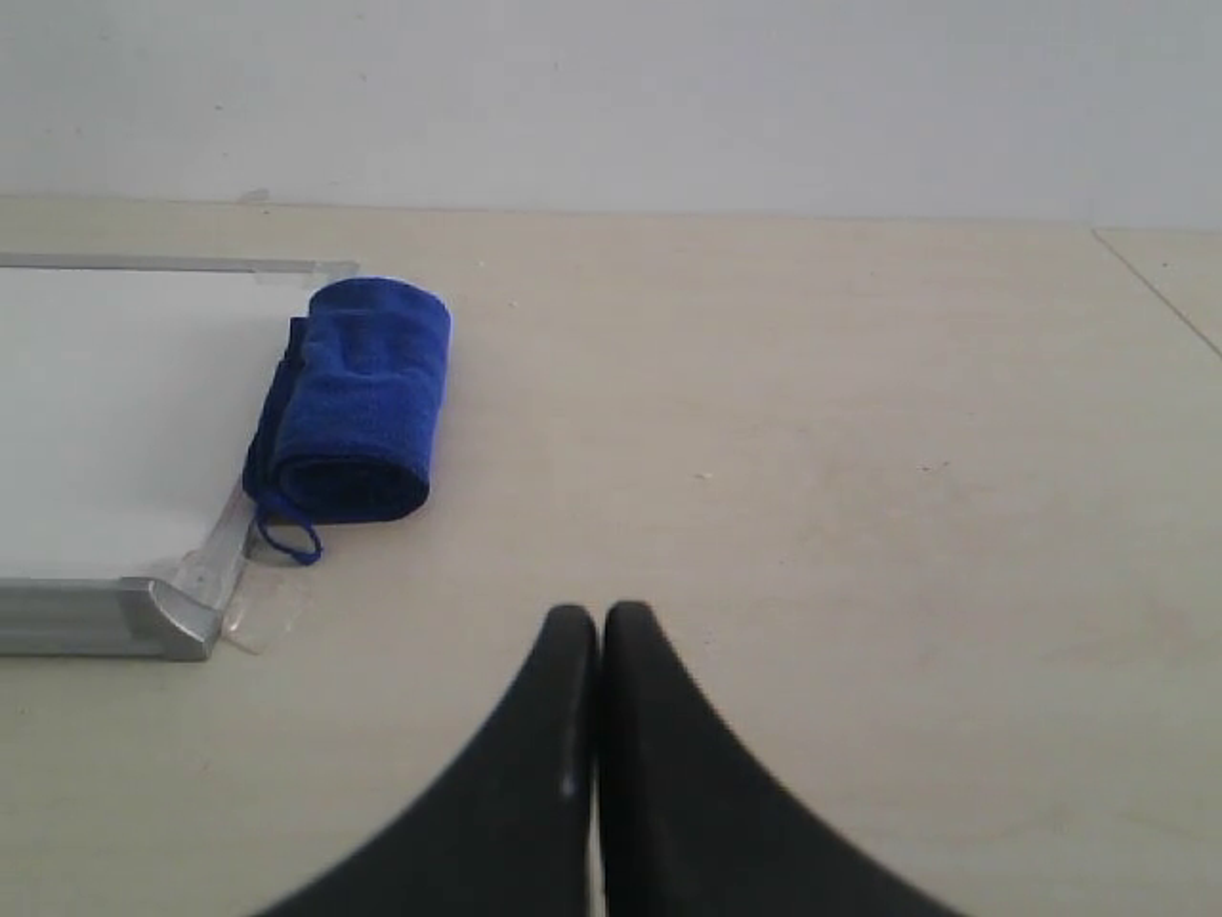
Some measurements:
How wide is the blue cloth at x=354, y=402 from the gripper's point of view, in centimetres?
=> 8.1 centimetres
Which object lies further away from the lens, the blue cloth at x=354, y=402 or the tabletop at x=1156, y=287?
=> the tabletop
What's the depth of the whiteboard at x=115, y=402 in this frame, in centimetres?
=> 46.7 centimetres
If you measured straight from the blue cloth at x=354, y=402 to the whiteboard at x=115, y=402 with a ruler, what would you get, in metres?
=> 0.149 metres
